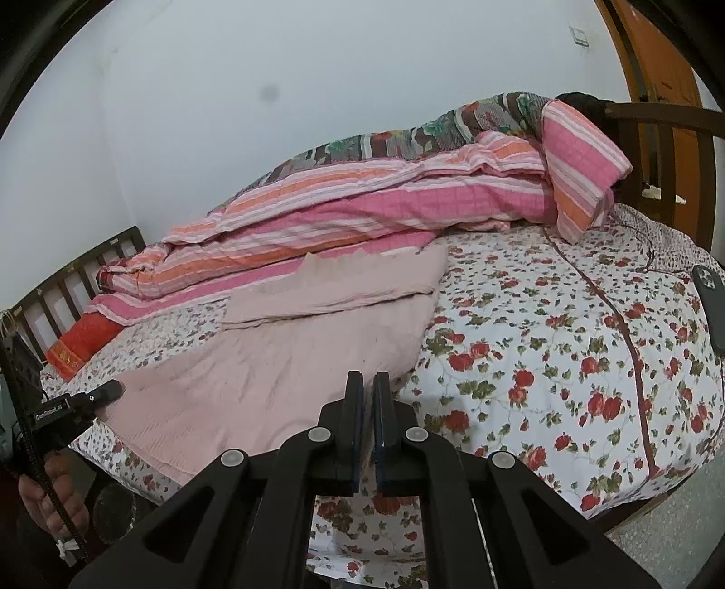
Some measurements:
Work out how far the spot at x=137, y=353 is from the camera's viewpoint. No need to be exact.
48 cm

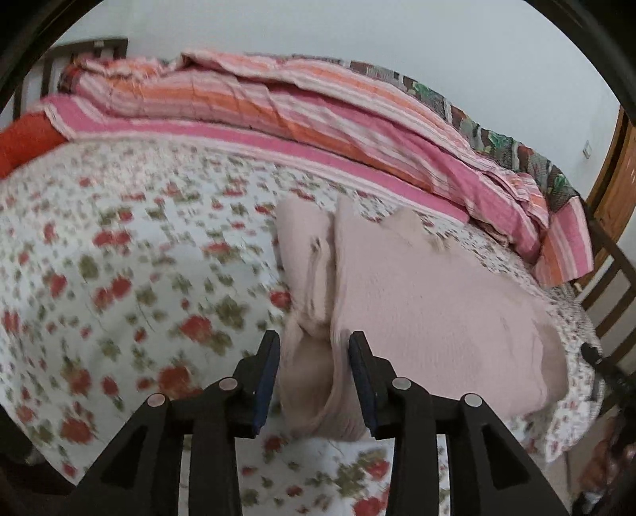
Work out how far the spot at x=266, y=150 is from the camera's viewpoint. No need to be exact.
41 cm

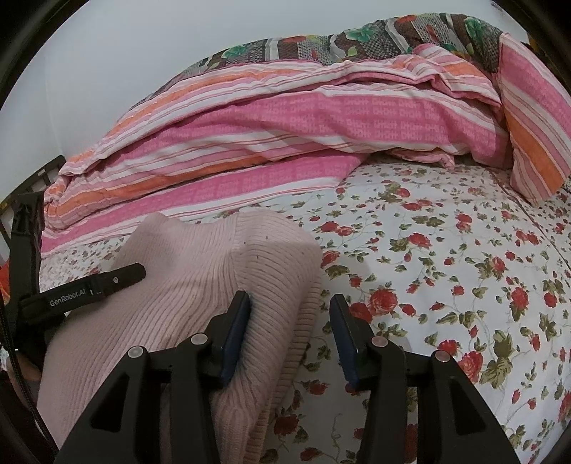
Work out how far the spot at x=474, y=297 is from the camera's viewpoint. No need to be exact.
11 cm

